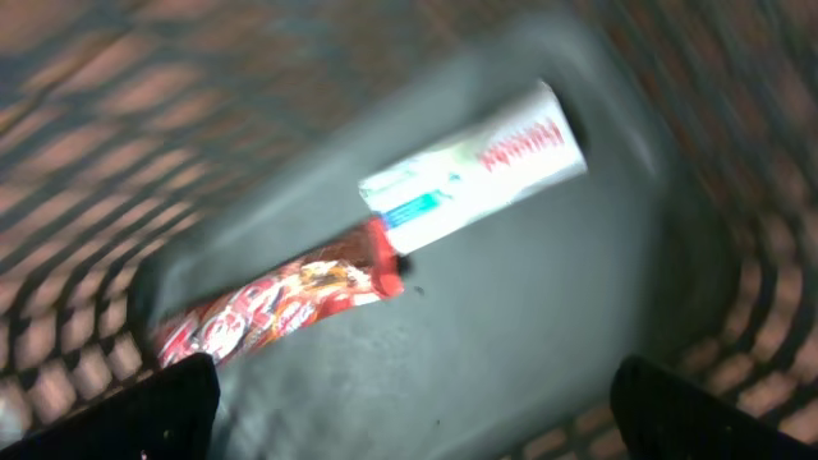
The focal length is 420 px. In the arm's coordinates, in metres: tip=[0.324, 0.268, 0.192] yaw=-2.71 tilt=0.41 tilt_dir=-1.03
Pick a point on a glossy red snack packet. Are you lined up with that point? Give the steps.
Glossy red snack packet: at (341, 276)
Where the gripper would land: (423, 268)
Error right in the image ≈ -0.050 m
Error up in the image ≈ -0.003 m
Image right, in the arm's axes = (cos(yaw), sin(yaw)) = (cos(-2.71), sin(-2.71)) = (-0.908, -0.418)
Image up, in the arm's axes = (-sin(yaw), cos(yaw)) = (0.418, -0.908)
Move = error right * image right + error up * image up = -0.050 * (-0.908, -0.418) + (-0.003) * (0.418, -0.908) = (0.044, 0.024) m
New position = tip + move = (0.324, 0.268) + (0.044, 0.024) = (0.368, 0.292) m
Length of the move = sqrt(0.044^2 + 0.024^2) = 0.050 m
Lined up (within 0.02 m)? 0.050 >= 0.02, so no
